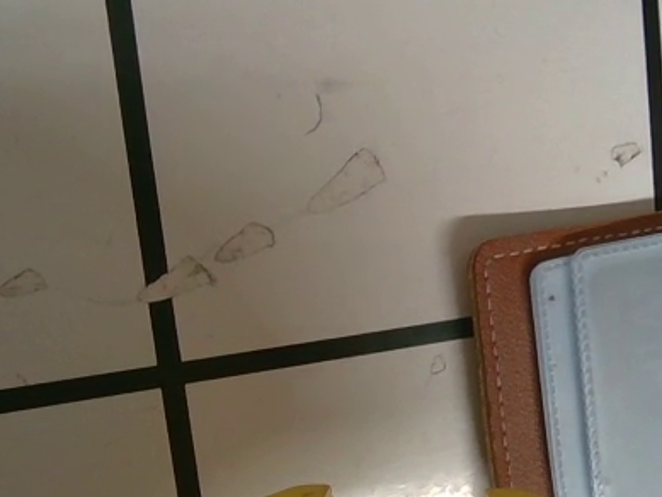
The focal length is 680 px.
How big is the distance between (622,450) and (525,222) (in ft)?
0.159

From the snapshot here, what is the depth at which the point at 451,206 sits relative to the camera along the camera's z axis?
0.411 feet

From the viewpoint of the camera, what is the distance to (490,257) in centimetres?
12.4

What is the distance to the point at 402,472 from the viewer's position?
0.126m

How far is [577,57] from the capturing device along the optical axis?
0.128 m

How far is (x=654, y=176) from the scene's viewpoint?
0.433ft

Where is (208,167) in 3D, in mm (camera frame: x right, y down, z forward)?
(-21, -14, 118)

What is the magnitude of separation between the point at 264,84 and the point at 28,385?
64 millimetres

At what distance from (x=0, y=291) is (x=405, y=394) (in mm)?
71

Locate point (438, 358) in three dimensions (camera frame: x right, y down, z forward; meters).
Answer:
(0.020, 0.021, 0.126)

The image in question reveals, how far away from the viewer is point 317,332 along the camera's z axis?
0.401 ft

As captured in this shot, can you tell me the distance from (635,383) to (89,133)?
0.108m

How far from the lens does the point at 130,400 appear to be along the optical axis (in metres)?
0.117

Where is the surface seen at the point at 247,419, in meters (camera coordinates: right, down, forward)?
(-0.015, 0.030, 0.121)

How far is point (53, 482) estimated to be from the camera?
11.6 centimetres

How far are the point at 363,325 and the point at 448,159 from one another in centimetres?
3.5

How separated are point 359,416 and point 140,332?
0.137 feet

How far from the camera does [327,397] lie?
0.123 m
